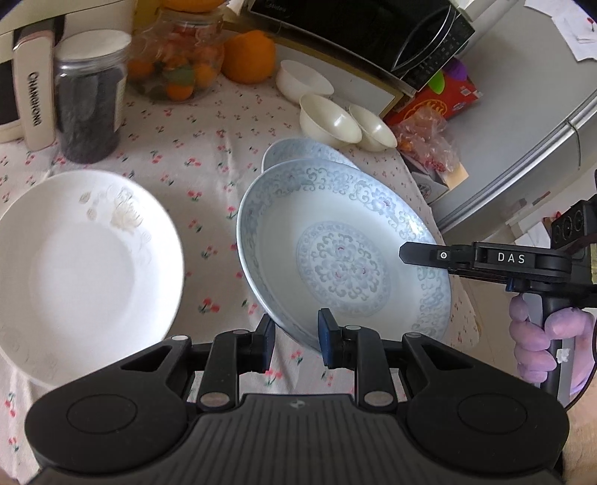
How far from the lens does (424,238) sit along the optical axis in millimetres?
219

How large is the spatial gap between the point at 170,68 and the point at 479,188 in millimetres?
921

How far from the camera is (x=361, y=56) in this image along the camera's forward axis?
0.43 metres

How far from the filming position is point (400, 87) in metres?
0.59

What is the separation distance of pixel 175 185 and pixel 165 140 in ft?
0.22

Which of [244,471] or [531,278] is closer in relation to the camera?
[244,471]

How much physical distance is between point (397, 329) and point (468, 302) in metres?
0.33

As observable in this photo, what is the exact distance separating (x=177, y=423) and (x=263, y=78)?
470mm

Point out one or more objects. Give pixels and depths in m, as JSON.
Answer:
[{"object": "held plate", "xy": [343, 257], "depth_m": 0.202}, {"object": "plain plate", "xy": [82, 269], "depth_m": 0.164}, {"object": "tablecloth", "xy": [209, 149], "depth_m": 0.282}]

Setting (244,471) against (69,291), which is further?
(69,291)

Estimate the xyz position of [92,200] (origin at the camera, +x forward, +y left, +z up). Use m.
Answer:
(0.182, 0.169, 0.044)

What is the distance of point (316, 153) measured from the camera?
0.35 meters

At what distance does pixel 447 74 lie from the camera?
1.675 feet

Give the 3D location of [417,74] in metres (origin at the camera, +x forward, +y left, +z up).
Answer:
(0.483, -0.270, 0.399)

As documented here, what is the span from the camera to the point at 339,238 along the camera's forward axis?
0.21 m

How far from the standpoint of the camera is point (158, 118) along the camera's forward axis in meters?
0.27

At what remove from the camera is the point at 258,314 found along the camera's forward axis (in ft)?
0.72

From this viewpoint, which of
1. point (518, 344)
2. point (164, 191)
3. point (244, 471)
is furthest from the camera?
point (164, 191)
